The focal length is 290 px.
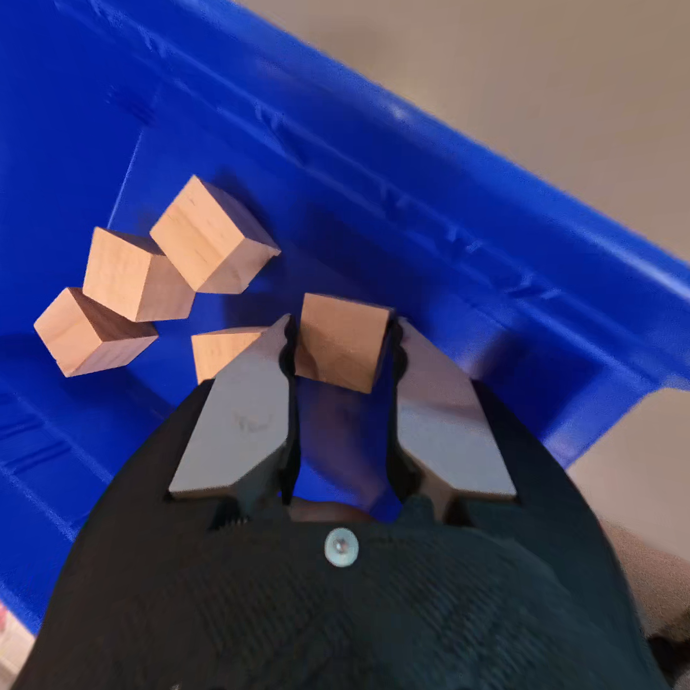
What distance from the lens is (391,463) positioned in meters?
0.076

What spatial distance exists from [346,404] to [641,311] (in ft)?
0.445

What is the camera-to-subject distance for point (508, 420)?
0.079 meters

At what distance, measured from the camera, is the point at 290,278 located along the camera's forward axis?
0.172m

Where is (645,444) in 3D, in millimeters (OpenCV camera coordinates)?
(146, 49, 141)

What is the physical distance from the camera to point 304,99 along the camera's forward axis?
0.229ft

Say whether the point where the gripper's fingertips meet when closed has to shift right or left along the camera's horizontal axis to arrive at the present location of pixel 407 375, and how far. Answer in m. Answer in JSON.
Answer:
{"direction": "right", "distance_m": 0.021}

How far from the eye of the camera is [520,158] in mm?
137

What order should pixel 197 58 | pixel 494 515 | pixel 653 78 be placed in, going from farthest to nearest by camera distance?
pixel 653 78
pixel 197 58
pixel 494 515

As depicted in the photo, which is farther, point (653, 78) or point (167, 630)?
point (653, 78)

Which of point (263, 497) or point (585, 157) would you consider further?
point (585, 157)

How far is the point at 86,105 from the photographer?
0.154m

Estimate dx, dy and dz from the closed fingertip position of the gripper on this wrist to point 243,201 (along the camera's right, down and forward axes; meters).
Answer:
(-0.060, -0.071, 0.020)

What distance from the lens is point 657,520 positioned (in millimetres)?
144

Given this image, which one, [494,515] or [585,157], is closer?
[494,515]

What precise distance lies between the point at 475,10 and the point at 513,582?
21.3 centimetres

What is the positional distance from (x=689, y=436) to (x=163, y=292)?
0.276 metres

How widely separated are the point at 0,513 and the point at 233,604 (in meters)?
0.170

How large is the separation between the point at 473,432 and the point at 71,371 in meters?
0.219

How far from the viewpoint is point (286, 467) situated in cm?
7.2

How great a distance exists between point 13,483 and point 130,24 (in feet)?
0.659

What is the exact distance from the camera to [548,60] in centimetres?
12.9

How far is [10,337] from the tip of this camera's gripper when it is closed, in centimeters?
22.4

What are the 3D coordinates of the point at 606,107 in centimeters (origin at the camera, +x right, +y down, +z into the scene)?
(11.4, -10.4, 12.7)

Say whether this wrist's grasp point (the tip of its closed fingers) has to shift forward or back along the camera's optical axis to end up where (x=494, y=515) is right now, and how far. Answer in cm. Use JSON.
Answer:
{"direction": "back", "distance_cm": 9.5}

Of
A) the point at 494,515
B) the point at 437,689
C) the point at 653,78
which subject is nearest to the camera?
the point at 437,689

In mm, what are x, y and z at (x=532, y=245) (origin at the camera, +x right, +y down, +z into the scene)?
(42, -22, 65)
